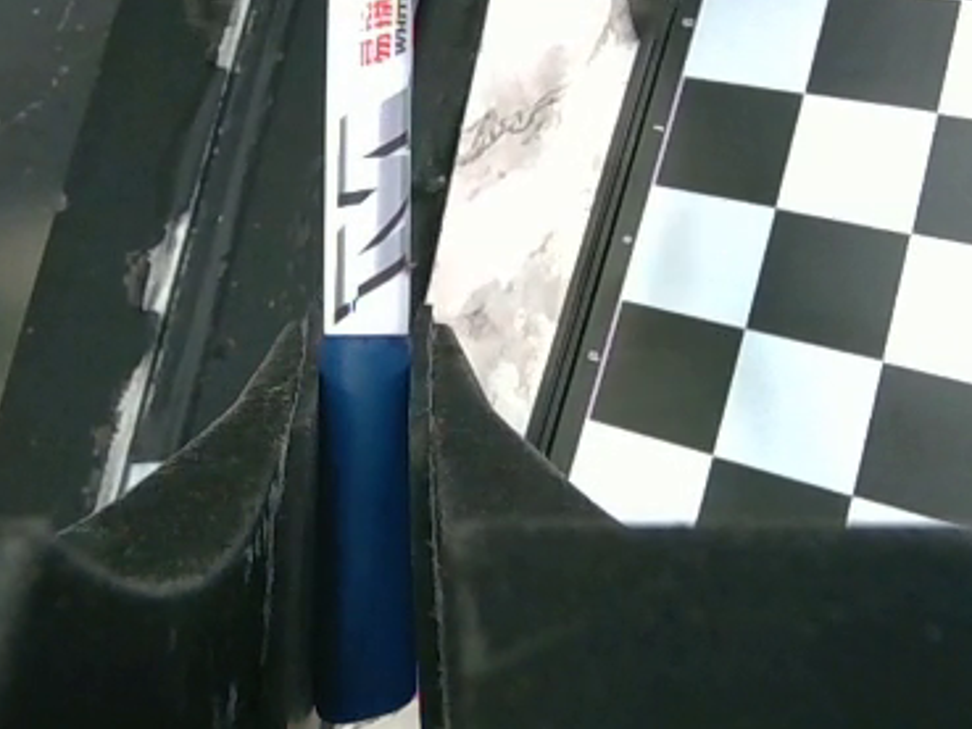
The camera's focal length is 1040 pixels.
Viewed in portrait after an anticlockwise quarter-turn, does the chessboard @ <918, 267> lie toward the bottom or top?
top

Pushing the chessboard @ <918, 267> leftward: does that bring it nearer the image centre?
yes

